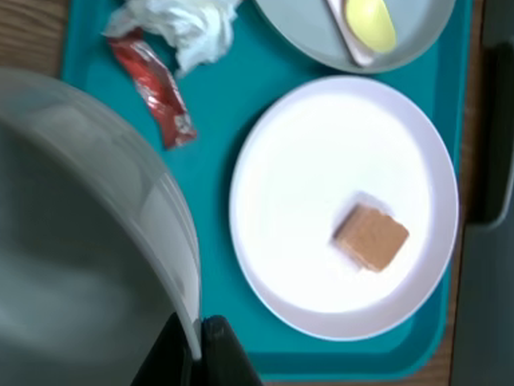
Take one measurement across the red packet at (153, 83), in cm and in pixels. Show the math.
Physical size ≈ 7.6 cm
Edges: (127, 35), (185, 143)
Size in pixels = √((185 − 127)² + (143 − 35)²) = 123 px
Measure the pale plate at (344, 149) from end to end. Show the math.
Physical size ≈ 18.6 cm
Edges: (344, 77), (344, 339)
Size in pixels = 339 − 77 = 262 px
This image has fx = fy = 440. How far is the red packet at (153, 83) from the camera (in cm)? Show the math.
Distance = focal length × physical size / size in pixels = 440 × 7.6 / 123 = 27.2 cm
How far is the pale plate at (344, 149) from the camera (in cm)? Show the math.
Distance = focal length × physical size / size in pixels = 440 × 18.6 / 262 = 31.2 cm
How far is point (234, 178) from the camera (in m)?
0.287
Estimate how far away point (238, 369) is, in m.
0.067
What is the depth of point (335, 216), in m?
0.324
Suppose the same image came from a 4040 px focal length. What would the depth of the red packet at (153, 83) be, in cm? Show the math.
Distance = focal length × physical size / size in pixels = 4040 × 7.6 / 123 = 249.6 cm
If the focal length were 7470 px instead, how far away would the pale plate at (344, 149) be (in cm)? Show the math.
Distance = focal length × physical size / size in pixels = 7470 × 18.6 / 262 = 530.3 cm
